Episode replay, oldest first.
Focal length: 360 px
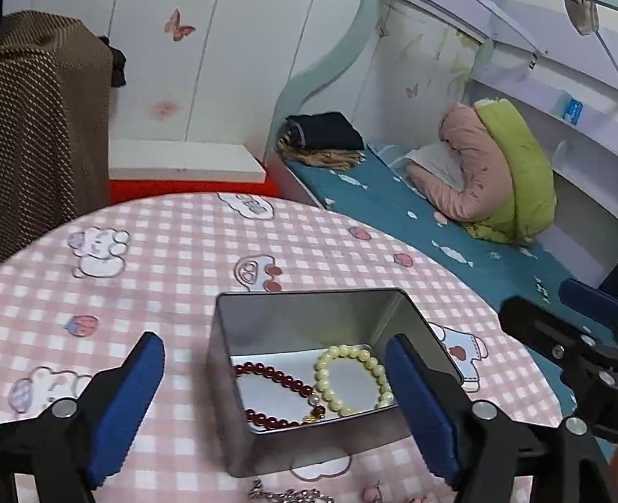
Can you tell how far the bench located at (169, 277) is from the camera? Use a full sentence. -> The z-distance from the camera to the bench located at (169, 277) is 0.298 meters.
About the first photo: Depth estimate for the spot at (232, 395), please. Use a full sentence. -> The distance from the camera to the spot at (232, 395) is 0.160 meters.
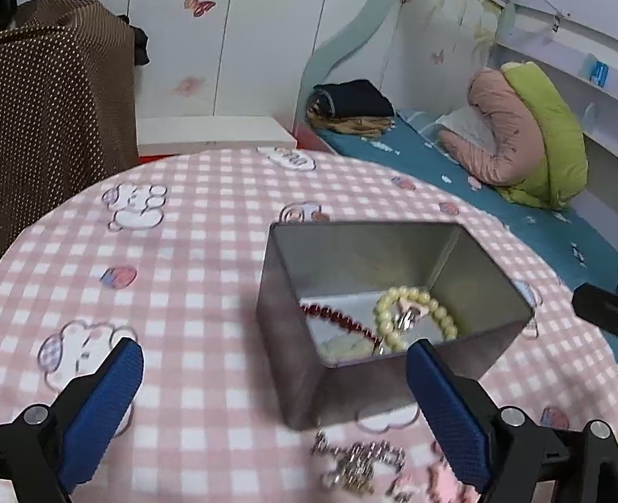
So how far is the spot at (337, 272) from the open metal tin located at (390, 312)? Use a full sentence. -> The actual distance between the spot at (337, 272) and the open metal tin located at (390, 312) is close to 0.051 meters.
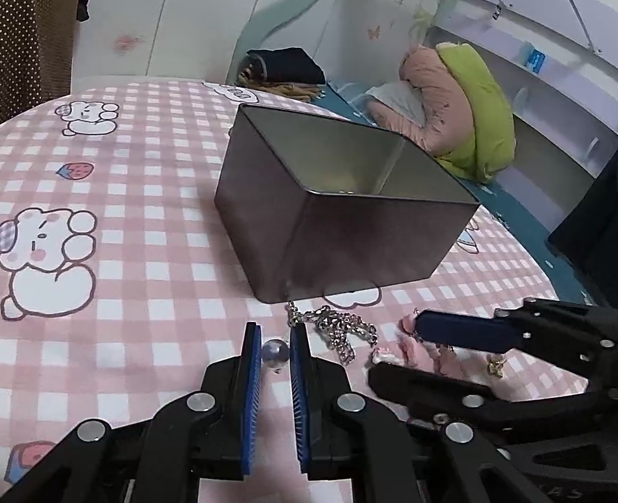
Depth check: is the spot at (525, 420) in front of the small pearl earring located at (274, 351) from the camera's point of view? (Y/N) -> Y
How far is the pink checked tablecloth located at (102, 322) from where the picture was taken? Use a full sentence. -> Measured from the camera, the pink checked tablecloth located at (102, 322) is 0.133 meters away.
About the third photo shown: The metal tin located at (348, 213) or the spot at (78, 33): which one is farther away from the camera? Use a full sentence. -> Of the metal tin located at (348, 213) and the spot at (78, 33), the more remote from the camera is the spot at (78, 33).
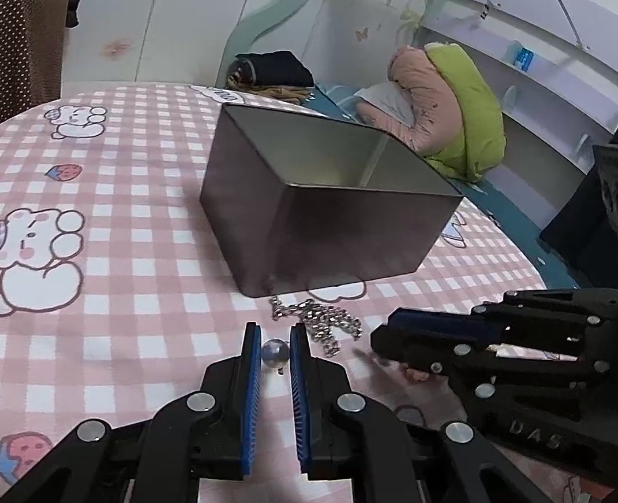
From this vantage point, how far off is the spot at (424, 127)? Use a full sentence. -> The distance between the lens and the spot at (424, 127) is 1.360 meters.
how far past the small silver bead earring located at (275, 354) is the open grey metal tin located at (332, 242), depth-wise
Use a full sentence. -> Along the optical axis, the open grey metal tin located at (332, 242) is offset behind the small silver bead earring located at (275, 354) by 0.040 meters.
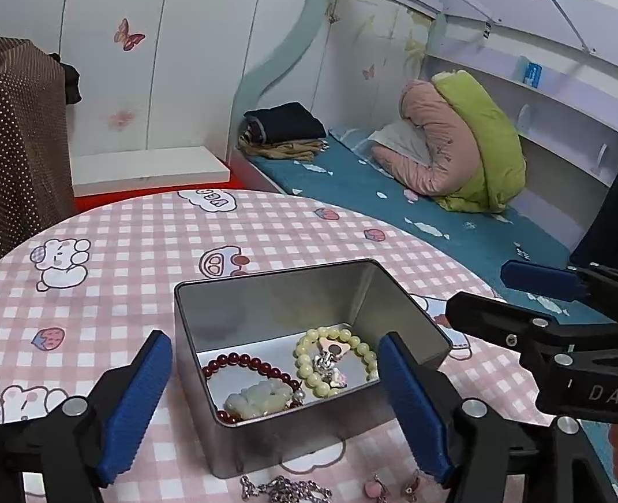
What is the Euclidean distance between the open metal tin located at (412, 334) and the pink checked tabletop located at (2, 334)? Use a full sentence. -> The open metal tin located at (412, 334) and the pink checked tabletop located at (2, 334) are 0.297 meters apart.
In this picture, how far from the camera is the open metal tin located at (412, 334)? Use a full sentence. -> The camera sees the open metal tin located at (412, 334) at a depth of 0.224 meters.
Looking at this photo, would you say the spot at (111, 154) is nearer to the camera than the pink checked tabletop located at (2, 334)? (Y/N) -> N
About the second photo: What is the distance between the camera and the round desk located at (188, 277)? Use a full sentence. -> The depth at the round desk located at (188, 277) is 0.239 meters.
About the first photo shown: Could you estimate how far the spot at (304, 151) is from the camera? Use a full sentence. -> Along the camera's viewing axis, the spot at (304, 151) is 1.391 meters out.
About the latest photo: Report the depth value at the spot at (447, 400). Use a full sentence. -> The spot at (447, 400) sits 0.081 meters from the camera.
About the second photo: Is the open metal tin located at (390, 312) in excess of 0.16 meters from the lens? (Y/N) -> Y
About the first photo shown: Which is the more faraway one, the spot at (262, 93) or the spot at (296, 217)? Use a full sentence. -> Seen from the camera, of the spot at (262, 93) and the spot at (296, 217) the further one is the spot at (262, 93).
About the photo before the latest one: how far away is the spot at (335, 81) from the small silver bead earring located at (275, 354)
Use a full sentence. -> In the real scene, the small silver bead earring located at (275, 354) and the spot at (335, 81) are separated by 1.915 meters, point to point.
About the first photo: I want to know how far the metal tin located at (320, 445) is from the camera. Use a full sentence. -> Measured from the camera, the metal tin located at (320, 445) is 0.174 meters away.
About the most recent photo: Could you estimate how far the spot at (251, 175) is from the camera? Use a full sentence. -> From the lens, the spot at (251, 175) is about 1.395 meters away.
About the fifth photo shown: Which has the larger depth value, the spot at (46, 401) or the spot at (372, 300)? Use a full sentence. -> Between the spot at (46, 401) and the spot at (372, 300), the object deeper in the scene is the spot at (372, 300).
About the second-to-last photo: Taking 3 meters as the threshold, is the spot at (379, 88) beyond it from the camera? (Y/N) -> N
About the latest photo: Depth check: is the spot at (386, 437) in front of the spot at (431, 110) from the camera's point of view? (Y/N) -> Y
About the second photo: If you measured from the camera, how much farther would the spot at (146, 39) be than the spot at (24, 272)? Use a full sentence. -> The camera's distance to the spot at (146, 39) is greater than its distance to the spot at (24, 272) by 0.799 meters.
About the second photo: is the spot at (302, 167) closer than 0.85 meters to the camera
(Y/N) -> Y
